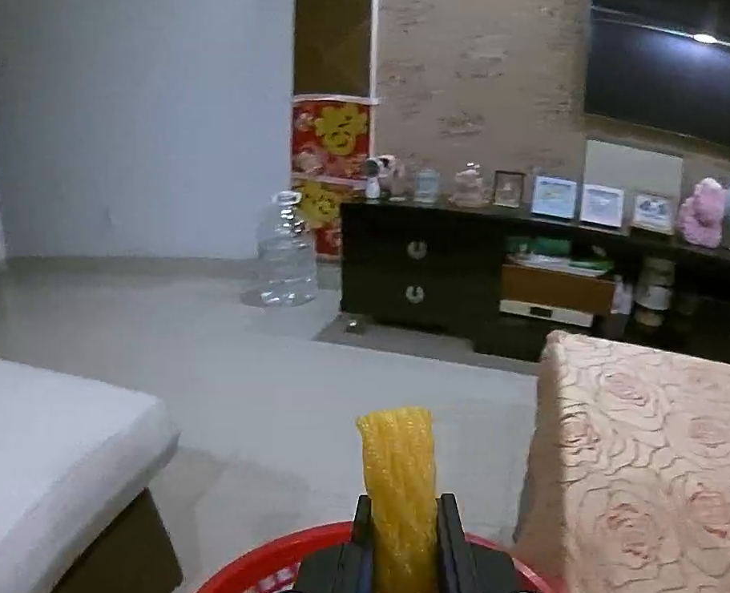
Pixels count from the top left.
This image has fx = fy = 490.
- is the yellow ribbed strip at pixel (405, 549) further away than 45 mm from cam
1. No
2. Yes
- 2.
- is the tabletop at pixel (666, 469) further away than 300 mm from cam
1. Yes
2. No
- 1.
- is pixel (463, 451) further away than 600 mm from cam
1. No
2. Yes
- 2.
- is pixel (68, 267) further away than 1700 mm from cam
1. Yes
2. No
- 1.
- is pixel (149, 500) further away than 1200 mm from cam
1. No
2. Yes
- 1.
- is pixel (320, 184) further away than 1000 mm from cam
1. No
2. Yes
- 2.
